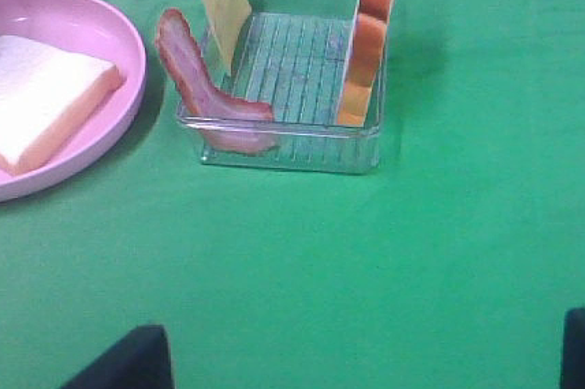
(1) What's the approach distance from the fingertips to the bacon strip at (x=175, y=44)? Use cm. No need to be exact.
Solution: about 33 cm
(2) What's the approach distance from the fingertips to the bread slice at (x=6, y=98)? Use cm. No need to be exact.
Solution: about 36 cm
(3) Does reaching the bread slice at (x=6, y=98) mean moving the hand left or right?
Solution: left
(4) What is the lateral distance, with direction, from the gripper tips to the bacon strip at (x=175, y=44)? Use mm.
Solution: left 106 mm
